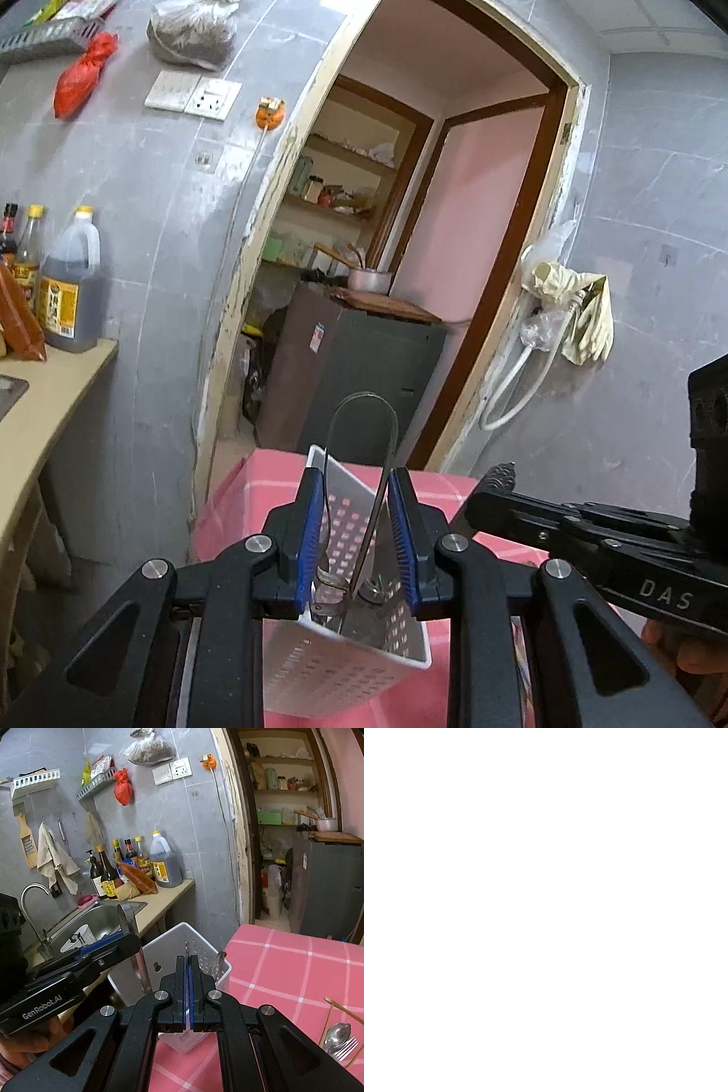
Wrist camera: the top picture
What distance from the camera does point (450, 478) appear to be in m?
0.521

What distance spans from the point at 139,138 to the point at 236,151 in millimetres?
193

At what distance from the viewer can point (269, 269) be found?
183.3 centimetres

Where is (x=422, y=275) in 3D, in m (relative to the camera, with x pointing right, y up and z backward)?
(0.288, 0.439, -1.651)

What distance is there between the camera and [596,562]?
0.079m

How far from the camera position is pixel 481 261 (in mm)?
1283

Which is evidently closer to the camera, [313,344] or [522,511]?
[522,511]

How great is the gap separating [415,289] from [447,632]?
1.558m

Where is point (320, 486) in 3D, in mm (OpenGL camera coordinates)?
(-14, -40, -108)

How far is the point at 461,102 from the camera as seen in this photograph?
154.1 cm

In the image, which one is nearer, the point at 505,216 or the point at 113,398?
the point at 113,398

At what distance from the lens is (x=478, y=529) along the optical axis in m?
0.131

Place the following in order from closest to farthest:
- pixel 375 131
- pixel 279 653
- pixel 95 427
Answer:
pixel 279 653
pixel 95 427
pixel 375 131

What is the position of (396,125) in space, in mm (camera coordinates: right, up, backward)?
(210, 1498, -1768)

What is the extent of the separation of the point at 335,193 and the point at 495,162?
3.094 feet

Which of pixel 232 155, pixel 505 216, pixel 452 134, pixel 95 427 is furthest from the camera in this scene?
pixel 452 134

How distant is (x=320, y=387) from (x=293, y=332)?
35.6 centimetres

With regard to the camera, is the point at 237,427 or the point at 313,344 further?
the point at 237,427

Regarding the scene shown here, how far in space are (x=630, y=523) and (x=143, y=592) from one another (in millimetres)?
195

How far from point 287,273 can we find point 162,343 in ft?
4.453

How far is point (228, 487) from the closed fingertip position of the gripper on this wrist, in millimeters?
374

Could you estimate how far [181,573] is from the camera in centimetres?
6.5

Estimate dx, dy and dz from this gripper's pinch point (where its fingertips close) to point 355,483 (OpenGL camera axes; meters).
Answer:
(-0.002, -0.028, -0.074)

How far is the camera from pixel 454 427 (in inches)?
40.22

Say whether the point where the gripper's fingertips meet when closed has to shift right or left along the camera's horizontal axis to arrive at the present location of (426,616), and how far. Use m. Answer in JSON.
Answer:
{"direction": "right", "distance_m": 0.018}

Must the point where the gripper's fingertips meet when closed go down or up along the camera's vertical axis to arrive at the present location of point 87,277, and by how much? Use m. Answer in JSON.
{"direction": "up", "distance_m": 0.199}

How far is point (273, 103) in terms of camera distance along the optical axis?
482 mm
